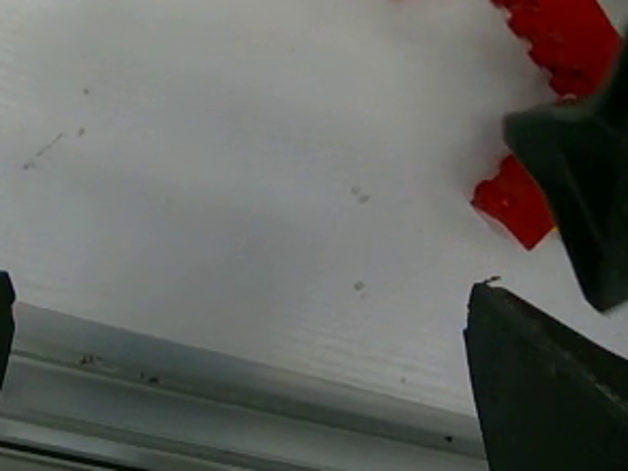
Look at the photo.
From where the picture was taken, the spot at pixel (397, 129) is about 349mm away.
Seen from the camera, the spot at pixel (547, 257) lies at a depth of 383mm.
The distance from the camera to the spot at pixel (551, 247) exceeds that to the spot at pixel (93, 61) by 71mm.
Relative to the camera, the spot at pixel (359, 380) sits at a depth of 377mm.
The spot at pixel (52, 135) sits 315mm from the camera.
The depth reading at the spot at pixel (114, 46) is 312mm.
